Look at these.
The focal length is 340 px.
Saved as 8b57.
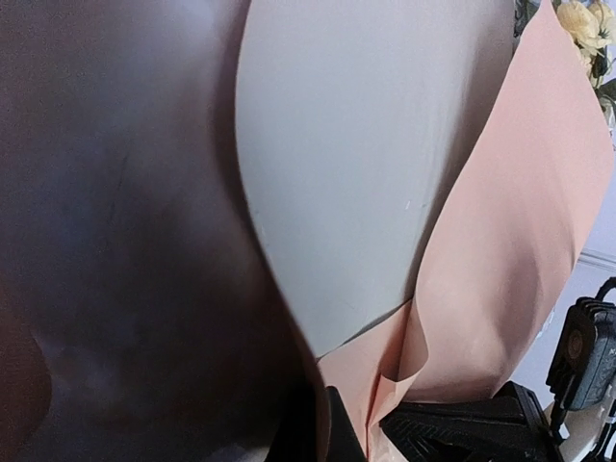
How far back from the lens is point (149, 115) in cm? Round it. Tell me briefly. Point (149, 115) appears at a camera distance of 5 centimeters.
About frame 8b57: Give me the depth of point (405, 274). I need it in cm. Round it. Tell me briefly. Point (405, 274) appears at a camera distance of 14 centimeters.
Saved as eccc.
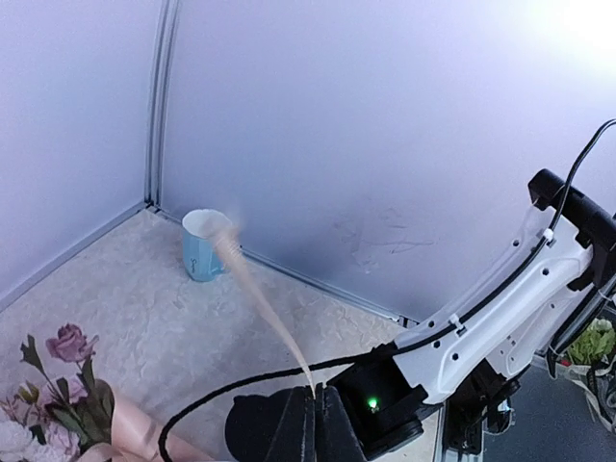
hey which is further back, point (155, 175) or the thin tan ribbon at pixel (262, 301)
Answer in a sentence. Of point (155, 175) and the thin tan ribbon at pixel (262, 301), the camera is farther from point (155, 175).
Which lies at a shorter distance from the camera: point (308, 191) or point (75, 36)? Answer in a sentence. For point (308, 191) versus point (75, 36), closer to the camera is point (75, 36).
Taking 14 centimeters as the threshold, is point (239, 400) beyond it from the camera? yes
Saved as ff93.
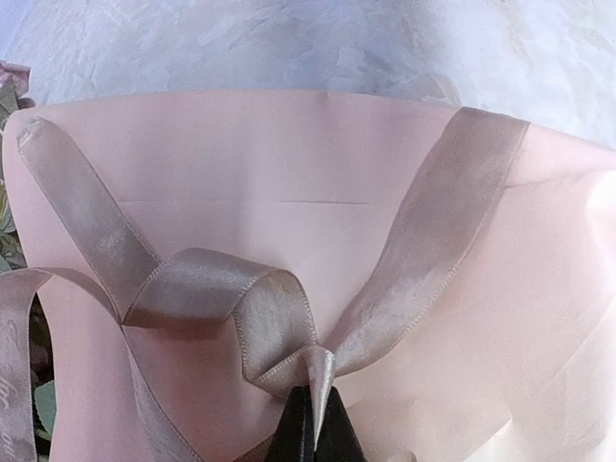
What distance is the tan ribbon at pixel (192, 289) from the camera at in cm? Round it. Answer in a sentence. The tan ribbon at pixel (192, 289) lies at roughly 12 centimeters from the camera.
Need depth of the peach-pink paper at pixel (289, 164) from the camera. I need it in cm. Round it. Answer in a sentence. Seen from the camera, the peach-pink paper at pixel (289, 164) lies at a depth of 13 centimeters.
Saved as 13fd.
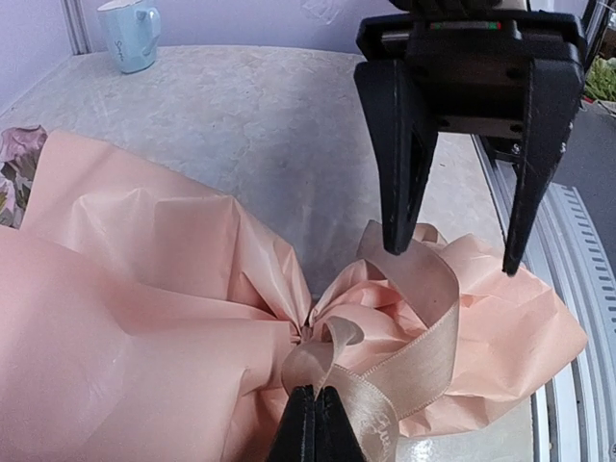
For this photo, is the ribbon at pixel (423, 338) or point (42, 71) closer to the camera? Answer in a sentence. Comparing the ribbon at pixel (423, 338) and point (42, 71), the smaller distance from the camera belongs to the ribbon at pixel (423, 338).
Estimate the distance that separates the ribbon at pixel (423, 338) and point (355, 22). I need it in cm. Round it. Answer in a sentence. The real-world distance between the ribbon at pixel (423, 338) and point (355, 22) is approximately 56 centimeters.
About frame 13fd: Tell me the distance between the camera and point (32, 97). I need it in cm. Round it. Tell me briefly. The depth of point (32, 97) is 40 centimeters.
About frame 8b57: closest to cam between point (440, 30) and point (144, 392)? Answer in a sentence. In the comparison between point (440, 30) and point (144, 392), the closer to the camera is point (144, 392).
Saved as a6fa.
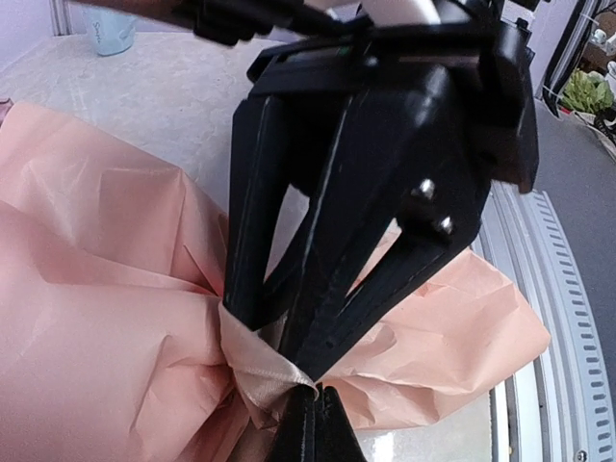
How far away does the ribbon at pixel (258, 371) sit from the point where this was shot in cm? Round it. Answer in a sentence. Looking through the camera, the ribbon at pixel (258, 371) is about 9 centimeters away.
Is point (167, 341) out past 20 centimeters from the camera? no
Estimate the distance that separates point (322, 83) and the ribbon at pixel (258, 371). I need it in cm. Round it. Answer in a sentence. Measured point to point, point (322, 83) and the ribbon at pixel (258, 371) are 8 centimeters apart.
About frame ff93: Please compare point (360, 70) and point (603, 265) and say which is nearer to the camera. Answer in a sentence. Of point (360, 70) and point (603, 265), the camera is closer to point (603, 265).
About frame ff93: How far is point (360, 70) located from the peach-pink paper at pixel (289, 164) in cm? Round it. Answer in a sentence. distance from point (360, 70) to the peach-pink paper at pixel (289, 164) is roughly 6 centimeters
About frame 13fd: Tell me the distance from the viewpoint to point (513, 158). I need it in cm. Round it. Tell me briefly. Point (513, 158) lies at roughly 32 centimeters from the camera.
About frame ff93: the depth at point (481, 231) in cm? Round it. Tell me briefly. The distance from the camera to point (481, 231) is 11 centimeters.
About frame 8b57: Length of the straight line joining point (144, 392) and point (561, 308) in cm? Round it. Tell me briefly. Going straight from point (144, 392) to point (561, 308) covers 94 centimeters.
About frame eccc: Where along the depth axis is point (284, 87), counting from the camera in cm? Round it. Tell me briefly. The camera is separated from point (284, 87) by 57 centimeters.
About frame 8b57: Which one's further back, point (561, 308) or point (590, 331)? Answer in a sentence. Comparing how far point (561, 308) and point (590, 331) are from the camera, the farther is point (561, 308).
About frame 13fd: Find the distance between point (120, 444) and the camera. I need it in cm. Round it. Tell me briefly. Point (120, 444) sits 6 centimeters from the camera.
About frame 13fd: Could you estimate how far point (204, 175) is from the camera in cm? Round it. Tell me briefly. Looking through the camera, point (204, 175) is about 29 centimeters away.
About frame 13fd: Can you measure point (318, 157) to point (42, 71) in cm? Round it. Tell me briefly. Straight-line distance, point (318, 157) to point (42, 71): 62 centimeters.
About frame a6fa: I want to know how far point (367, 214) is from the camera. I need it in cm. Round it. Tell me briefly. Point (367, 214) appears at a camera distance of 7 centimeters.
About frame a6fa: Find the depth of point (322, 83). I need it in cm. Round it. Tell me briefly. Point (322, 83) is at a depth of 9 centimeters.
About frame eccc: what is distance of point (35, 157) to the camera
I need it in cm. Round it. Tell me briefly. The camera sees point (35, 157) at a depth of 41 centimeters.
